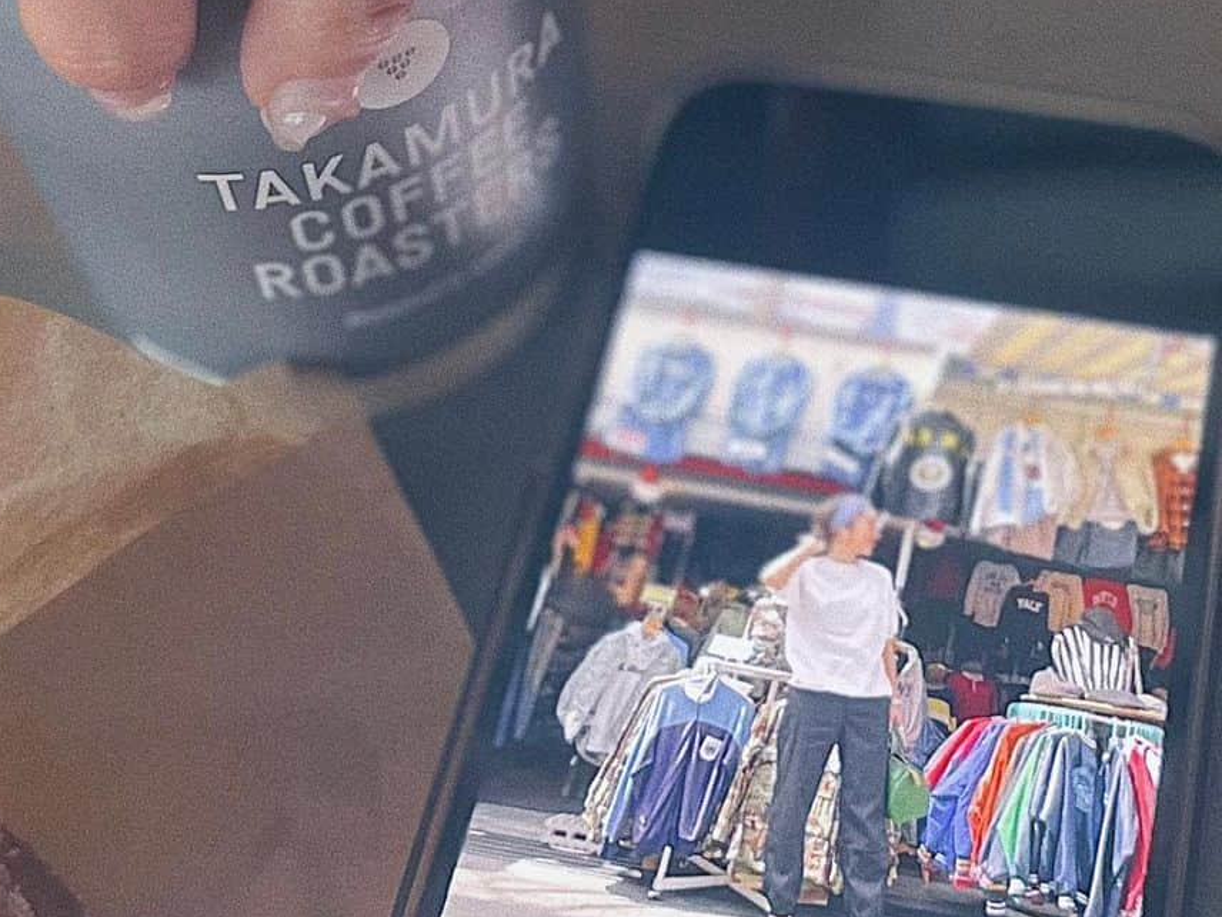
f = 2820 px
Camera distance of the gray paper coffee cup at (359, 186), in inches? It's roughly 13.6 inches from the lens.
